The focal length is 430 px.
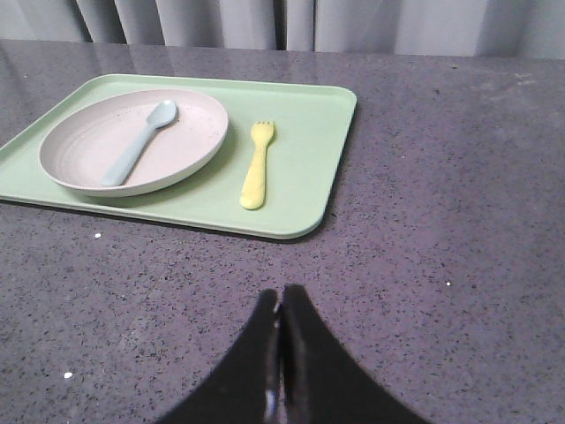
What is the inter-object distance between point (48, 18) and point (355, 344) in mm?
785

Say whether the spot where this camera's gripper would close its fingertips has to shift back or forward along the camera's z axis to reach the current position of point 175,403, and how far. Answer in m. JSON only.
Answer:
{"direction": "forward", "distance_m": 0.156}

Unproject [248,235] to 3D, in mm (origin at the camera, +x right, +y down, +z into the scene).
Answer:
(-27, 29, 379)

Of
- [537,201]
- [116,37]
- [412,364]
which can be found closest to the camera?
[412,364]

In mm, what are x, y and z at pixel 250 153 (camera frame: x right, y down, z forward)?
(-32, -53, 471)

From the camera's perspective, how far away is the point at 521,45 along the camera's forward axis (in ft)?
2.01

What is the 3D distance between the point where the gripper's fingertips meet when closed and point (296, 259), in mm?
238

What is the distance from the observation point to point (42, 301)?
34.0cm

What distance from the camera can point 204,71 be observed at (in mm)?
648

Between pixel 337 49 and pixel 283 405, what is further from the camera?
pixel 337 49

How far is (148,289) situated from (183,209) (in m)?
0.09

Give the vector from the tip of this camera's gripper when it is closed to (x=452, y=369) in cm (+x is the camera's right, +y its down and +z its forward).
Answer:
(10.5, 7.3, 15.9)

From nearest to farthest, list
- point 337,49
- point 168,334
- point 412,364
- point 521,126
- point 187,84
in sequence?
point 412,364
point 168,334
point 521,126
point 187,84
point 337,49

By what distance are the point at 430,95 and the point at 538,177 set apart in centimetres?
18.0

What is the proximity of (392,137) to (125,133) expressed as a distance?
0.31 m

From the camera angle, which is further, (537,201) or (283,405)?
(537,201)

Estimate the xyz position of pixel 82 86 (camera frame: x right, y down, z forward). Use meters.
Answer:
(-0.271, -0.159, 0.602)

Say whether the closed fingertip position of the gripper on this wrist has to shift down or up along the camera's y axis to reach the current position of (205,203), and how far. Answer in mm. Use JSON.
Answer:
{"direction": "up", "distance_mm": 30}

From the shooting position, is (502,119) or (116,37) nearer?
(502,119)

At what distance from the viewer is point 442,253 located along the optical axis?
347mm

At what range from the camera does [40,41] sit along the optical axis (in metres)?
0.79

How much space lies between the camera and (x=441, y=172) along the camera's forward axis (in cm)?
42.4

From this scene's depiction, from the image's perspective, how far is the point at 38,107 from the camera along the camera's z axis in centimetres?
59.2

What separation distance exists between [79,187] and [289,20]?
421 mm

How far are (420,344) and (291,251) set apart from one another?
0.12 metres

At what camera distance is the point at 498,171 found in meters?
0.42

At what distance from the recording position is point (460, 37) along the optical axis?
2.025 ft
